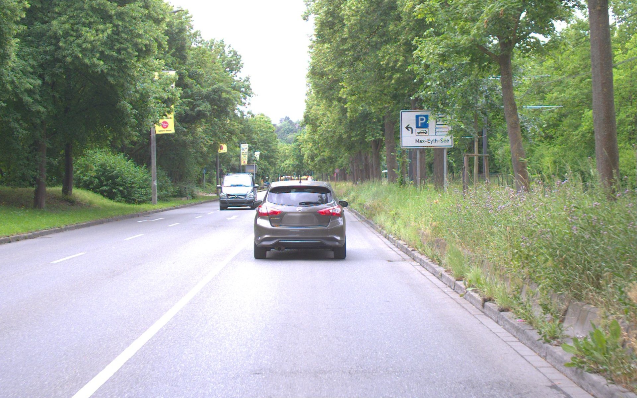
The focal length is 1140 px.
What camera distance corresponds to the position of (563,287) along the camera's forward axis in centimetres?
1105

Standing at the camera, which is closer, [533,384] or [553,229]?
[533,384]

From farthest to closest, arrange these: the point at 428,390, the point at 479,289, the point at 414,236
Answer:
the point at 414,236 > the point at 479,289 > the point at 428,390

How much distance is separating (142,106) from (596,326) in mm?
38814

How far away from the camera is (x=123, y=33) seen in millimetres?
43615

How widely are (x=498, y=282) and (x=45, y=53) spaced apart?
32.8m

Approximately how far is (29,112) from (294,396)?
3550cm

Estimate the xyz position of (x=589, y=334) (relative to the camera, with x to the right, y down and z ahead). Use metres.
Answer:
(2.39, 1.22, 9.97)

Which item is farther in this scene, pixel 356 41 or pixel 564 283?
pixel 356 41

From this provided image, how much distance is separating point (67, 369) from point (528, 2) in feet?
54.1

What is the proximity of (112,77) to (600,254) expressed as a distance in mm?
38441

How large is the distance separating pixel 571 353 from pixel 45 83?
36.0 m

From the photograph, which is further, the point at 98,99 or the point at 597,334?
the point at 98,99

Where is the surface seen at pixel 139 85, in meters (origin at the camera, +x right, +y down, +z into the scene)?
(-6.97, -4.30, 44.85)

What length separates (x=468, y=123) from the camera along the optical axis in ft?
101

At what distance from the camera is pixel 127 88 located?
154ft

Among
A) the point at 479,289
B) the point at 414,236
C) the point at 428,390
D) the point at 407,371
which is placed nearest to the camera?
the point at 428,390

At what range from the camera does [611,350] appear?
809 centimetres

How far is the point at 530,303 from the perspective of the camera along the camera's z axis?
440 inches

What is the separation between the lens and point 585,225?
10.0 meters

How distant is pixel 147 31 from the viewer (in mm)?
43895

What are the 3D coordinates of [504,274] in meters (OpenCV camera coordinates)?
(2.42, 1.02, 14.64)

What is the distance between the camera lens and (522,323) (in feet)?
36.3
